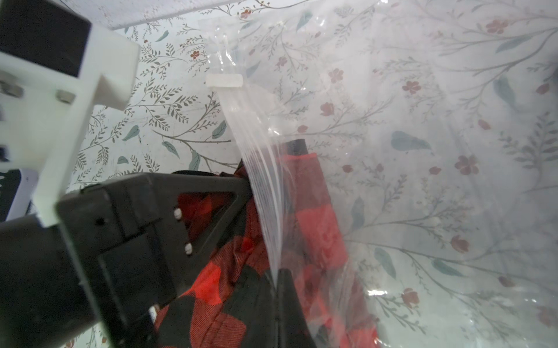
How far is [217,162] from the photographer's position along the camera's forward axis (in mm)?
232

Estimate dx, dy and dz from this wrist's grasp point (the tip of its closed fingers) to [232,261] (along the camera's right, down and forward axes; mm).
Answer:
(-34, 13, 52)

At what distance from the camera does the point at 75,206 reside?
72 millimetres

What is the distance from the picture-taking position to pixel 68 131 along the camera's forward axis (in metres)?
0.078

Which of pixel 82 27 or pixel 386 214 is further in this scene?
pixel 386 214

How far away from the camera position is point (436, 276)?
0.485ft

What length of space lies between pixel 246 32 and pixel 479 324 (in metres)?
0.367

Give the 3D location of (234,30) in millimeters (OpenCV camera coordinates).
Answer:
(-62, -192, 287)

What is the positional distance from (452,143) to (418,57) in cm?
9.1

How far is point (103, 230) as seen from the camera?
0.075 metres

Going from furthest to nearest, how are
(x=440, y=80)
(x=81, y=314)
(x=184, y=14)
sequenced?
(x=184, y=14), (x=440, y=80), (x=81, y=314)

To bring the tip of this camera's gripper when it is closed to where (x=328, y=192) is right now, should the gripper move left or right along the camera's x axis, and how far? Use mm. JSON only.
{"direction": "right", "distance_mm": 44}

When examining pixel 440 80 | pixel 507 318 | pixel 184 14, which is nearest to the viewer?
pixel 507 318

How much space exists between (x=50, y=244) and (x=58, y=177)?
0.93 inches

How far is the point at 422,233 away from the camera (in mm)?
157

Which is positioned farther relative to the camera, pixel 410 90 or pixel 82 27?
pixel 410 90

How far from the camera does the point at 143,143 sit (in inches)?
10.84

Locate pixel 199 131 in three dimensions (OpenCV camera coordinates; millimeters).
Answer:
(-100, -48, 253)

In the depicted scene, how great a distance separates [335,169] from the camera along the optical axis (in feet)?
0.625

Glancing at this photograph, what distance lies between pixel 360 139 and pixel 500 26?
0.534ft

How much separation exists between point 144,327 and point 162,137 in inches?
9.07

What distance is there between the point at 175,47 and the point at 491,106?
1.312 feet

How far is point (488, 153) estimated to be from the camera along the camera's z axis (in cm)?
15.9

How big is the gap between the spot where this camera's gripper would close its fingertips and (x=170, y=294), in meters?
0.054

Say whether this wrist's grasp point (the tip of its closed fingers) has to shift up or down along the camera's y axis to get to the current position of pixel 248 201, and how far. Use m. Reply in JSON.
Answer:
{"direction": "up", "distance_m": 0.028}

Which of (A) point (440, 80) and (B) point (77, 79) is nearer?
(B) point (77, 79)

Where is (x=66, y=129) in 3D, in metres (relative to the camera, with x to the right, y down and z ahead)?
(-0.084, -0.015, 0.078)
